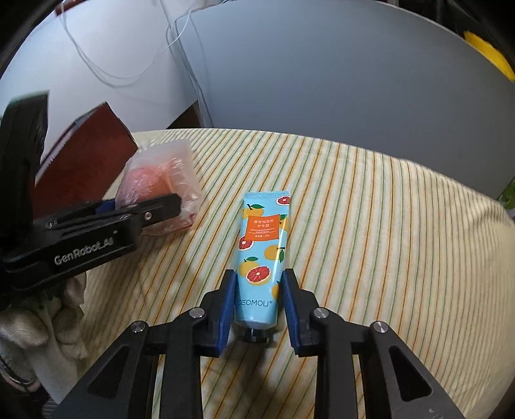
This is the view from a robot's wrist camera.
* **grip width for the light blue hand cream tube near <262, 255>:** 2.8 centimetres
* **the light blue hand cream tube near <262, 255> distance from the striped cloth near <370, 242>:** 7.5 centimetres
